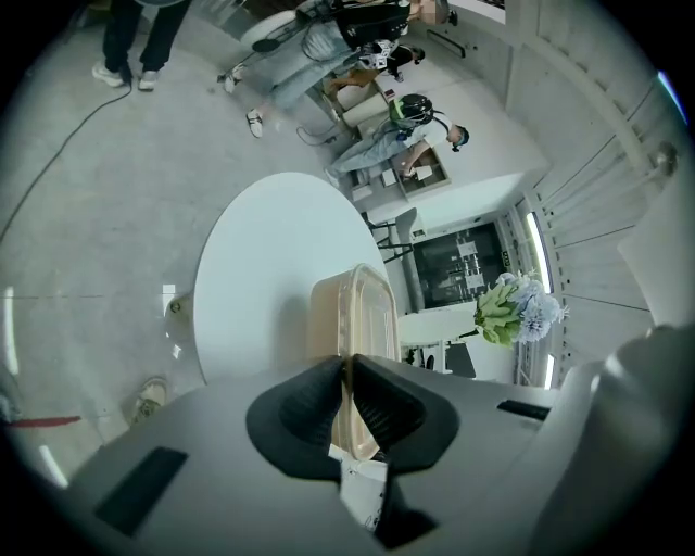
Input: Could you estimate how far the point at (413, 354) is from the camera? Round it.
Output: 11 ft
Input: How far is the point at (391, 207) from where the picture was taken? Round it.
Output: 8 ft
Input: If you stretched a string from the point at (421, 224) straight to the point at (413, 354), how long would it be? Round it.
Output: 9 ft
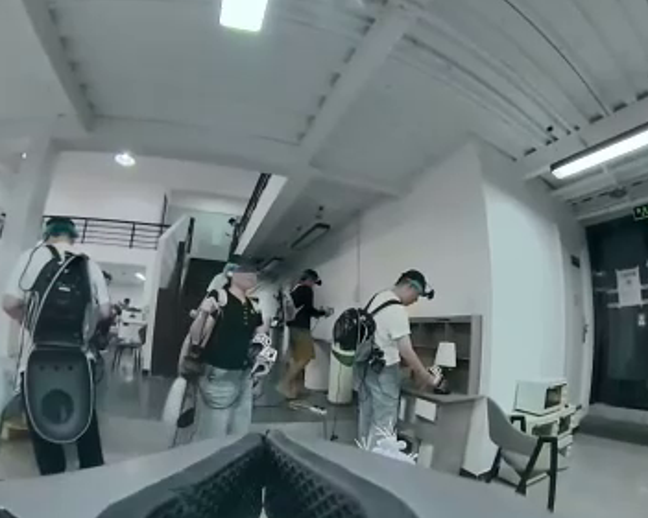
Input: Could you estimate how far the point at (390, 424) is from the camera? Round it.
Output: 7 ft
Input: How far is the point at (455, 434) from where the picture was taken? Round it.
Output: 6 ft
Input: If you stretched a string from the point at (510, 163) straight to the point at (362, 247), how long would it be? Round it.
Output: 8 ft
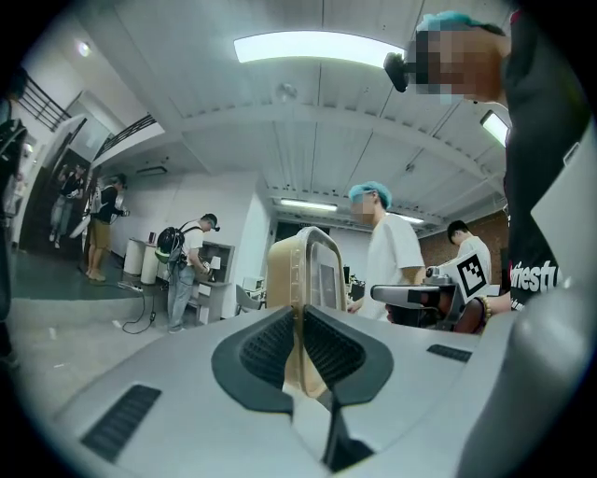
Input: Could you estimate how far the point at (239, 133) is from the camera? Round it.
Output: 6 ft
Input: How far is the point at (233, 231) from where the picture was taken? Round it.
Output: 8 ft
Input: If you stretched a string from the point at (239, 133) straight to the point at (345, 239), how long would it be? Round it.
Output: 16 ft
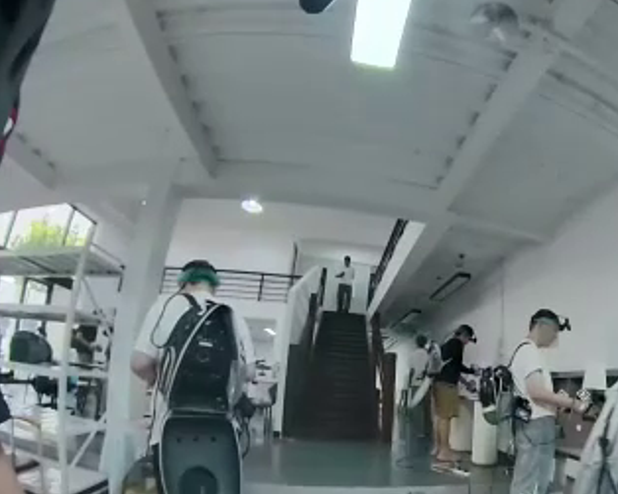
Input: Could you estimate how far the point at (494, 489) is from the camera? Round it.
Output: 6 ft
Input: How far is the point at (400, 193) from where the picture was taken? Round it.
Output: 10 ft
Input: If you stretched a string from the point at (506, 306) straight to the point at (605, 278), how long would it be? Round it.
Output: 6 ft
